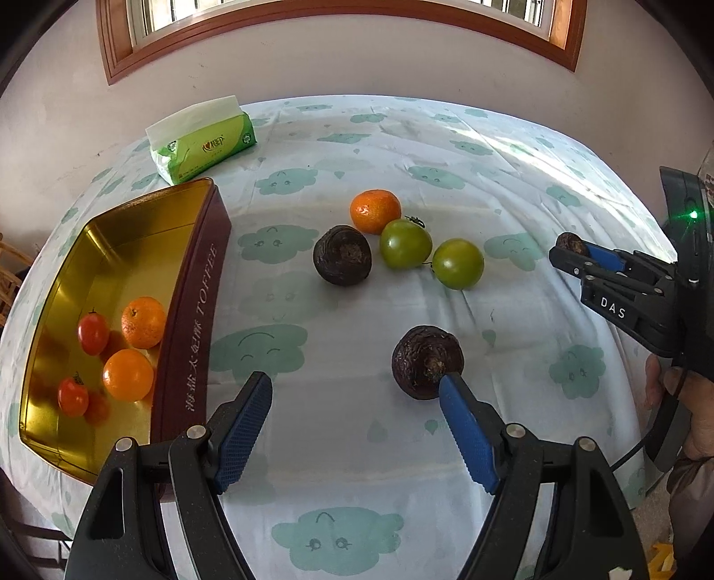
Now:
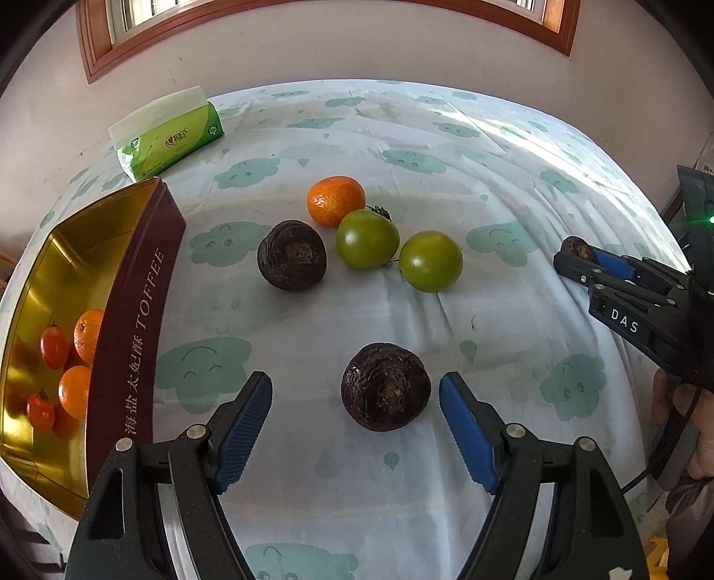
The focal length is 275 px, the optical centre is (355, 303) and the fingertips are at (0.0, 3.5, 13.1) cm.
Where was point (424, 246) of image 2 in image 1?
[453, 251]
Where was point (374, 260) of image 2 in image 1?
[412, 261]
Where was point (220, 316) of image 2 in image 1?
[275, 306]
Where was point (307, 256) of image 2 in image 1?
[357, 256]
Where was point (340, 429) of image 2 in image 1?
[388, 400]
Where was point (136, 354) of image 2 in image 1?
[196, 337]
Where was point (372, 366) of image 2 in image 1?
[420, 342]
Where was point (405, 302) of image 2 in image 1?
[437, 297]
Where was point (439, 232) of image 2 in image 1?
[465, 240]
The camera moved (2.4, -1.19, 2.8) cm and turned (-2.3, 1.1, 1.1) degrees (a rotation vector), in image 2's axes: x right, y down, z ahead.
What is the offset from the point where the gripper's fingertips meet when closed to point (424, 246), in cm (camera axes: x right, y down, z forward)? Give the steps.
Same point in image 1: (453, 251)
Lens distortion: too large to triangulate
Estimated depth ≈ 14.2 cm
Right of the camera = (x − centre x) × depth ÷ focal length = (424 − 355) × 14.2 ÷ 275 = 3.6 cm
Down from the camera = (y − centre y) × depth ÷ focal length = (246 − 303) × 14.2 ÷ 275 = -2.9 cm
Offset = (right, down, depth) − fingertips = (3.6, -2.9, 14.2) − (0.0, 3.5, 13.1) = (3.6, -6.4, 1.1) cm
Between the fingers? no
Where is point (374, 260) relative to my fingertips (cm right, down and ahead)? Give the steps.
Same point in image 1: (412, 261)
Lens distortion: small
Without the rotation = (412, 261) rotated by (2.3, -1.1, -1.1) degrees = (406, 249)
Shift in x = 406 − 374 = 32 px
Pixels from centre = 406 − 355 = 51 px
Depth = (focal length × move right − pixels from centre × move ahead) ÷ shift = (275 × 2.4 − 51 × 2.8) ÷ 32 = (660 − 142.8) ÷ 32 = 517.2 ÷ 32 = 16.2 cm
Right of the camera = (x − centre x) × depth ÷ focal length = (374 − 355) × 16.2 ÷ 275 = 1.1 cm
Down from the camera = (y − centre y) × depth ÷ focal length = (260 − 303) × 16.2 ÷ 275 = -2.5 cm
Offset = (right, down, depth) − fingertips = (1.1, -2.5, 16.2) − (0.0, 3.5, 13.1) = (1.1, -6.0, 3.1) cm
Between the fingers? no
